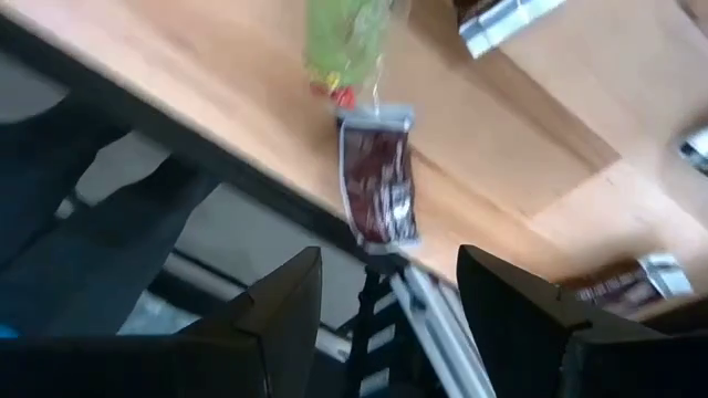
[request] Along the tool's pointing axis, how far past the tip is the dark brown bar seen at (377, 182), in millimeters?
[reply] About 32 mm.
